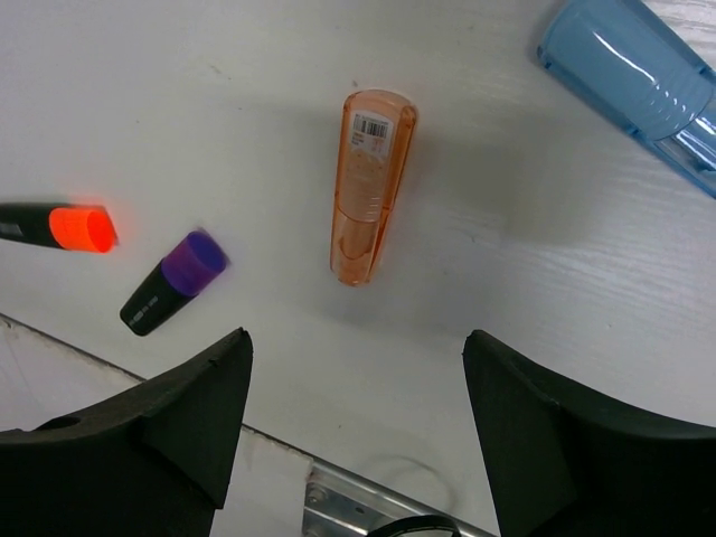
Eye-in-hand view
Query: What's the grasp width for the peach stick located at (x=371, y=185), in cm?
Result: My estimate is 2.5 cm.
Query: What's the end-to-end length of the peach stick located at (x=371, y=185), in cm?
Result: It's about 8.2 cm long.
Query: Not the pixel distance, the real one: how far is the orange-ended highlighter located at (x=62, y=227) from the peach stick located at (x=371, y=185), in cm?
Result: Roughly 19.7 cm.
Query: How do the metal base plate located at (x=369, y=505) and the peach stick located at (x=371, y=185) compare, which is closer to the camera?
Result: The peach stick is closest.
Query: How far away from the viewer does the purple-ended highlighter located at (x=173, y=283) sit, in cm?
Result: Estimated at 23.9 cm.
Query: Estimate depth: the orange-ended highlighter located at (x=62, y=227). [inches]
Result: The orange-ended highlighter located at (x=62, y=227) sits about 10.0 in away.
